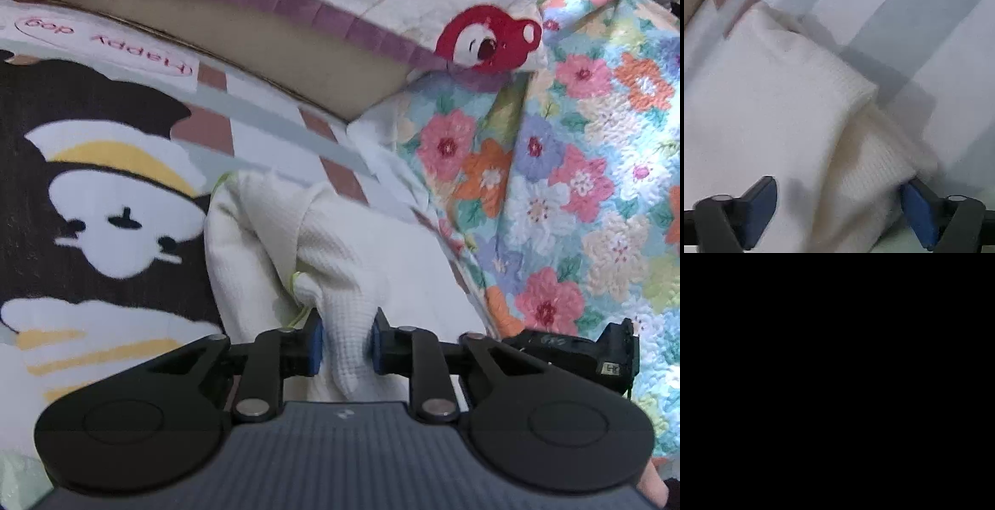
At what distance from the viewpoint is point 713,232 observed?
0.07 metres

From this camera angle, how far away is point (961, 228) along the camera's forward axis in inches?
3.07

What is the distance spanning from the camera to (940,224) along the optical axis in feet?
0.32

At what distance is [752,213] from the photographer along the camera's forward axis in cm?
10.2
